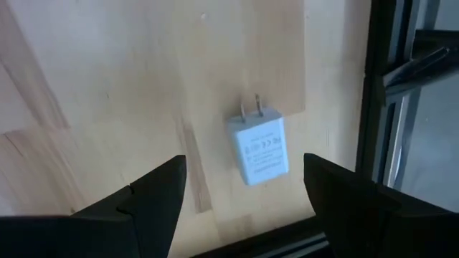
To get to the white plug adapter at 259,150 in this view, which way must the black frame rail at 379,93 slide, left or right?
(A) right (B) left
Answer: B
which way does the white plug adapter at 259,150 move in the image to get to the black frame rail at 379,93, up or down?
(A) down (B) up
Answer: B
